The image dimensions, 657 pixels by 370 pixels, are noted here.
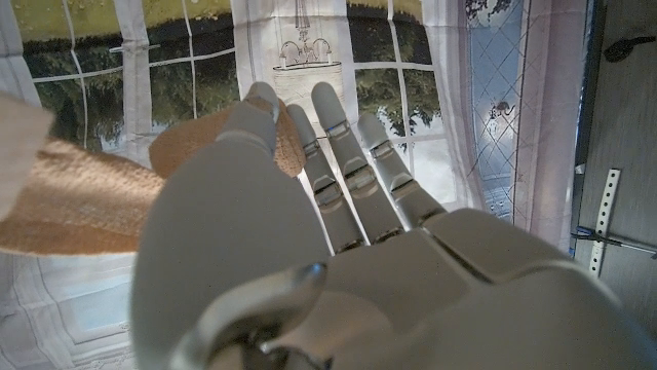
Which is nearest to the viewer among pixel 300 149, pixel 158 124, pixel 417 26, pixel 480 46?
pixel 300 149

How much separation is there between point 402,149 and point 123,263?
514mm

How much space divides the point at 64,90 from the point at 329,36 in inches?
17.72

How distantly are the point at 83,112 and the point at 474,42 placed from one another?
74.0 cm

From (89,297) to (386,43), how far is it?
663mm

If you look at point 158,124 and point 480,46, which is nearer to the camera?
point 158,124

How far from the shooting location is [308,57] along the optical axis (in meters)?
0.376

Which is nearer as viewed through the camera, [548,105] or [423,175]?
[423,175]

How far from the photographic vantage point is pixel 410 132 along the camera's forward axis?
407mm

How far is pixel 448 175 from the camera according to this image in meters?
0.421

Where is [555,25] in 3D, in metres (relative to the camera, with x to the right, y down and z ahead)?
(0.459, -0.301, 0.452)

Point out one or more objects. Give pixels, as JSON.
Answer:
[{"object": "band", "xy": [73, 201]}]

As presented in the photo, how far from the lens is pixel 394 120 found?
1.322 ft

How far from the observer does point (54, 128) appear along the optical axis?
0.386 metres

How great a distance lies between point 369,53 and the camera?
1.294ft

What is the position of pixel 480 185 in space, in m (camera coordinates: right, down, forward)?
(0.329, -0.010, 0.478)

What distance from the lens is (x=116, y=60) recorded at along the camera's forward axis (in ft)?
1.238

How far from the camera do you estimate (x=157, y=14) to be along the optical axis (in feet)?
1.227
